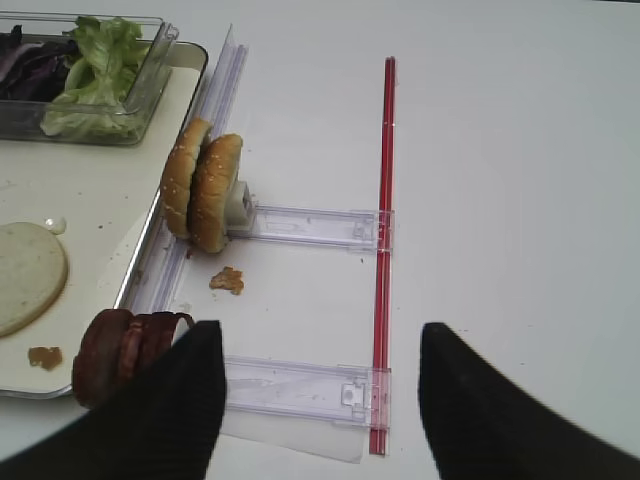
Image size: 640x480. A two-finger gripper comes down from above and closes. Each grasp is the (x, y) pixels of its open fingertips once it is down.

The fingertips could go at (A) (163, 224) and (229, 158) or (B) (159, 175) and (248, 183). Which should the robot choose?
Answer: B

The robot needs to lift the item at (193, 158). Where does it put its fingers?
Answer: [[150, 171], [259, 179]]

